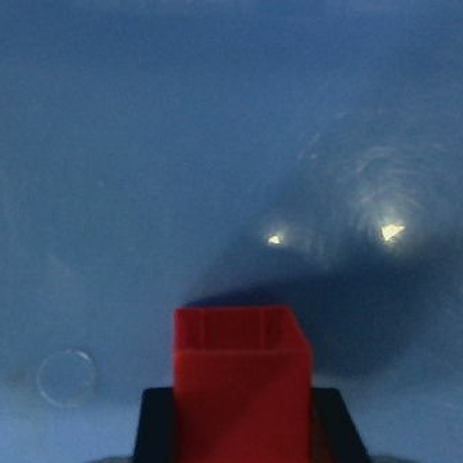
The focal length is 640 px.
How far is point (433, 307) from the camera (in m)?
0.179
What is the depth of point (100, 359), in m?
0.177
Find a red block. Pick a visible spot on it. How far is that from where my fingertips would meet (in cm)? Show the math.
Where the fingertips would meet: pixel (247, 422), depth ≈ 16.0 cm
Red block: pixel (242, 359), depth ≈ 14.4 cm
Ahead = object depth - fingertip depth = 14.4 - 16.0 = -1.6 cm
Right of the fingertips ≈ -0.2 cm
Down from the fingertips ≈ -2.0 cm
Straight-line distance = √(ahead² + right² + down²) = √((-1.6)² + (-0.2)² + (-2.0)²) = 2.6 cm
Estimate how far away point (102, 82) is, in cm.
16.7
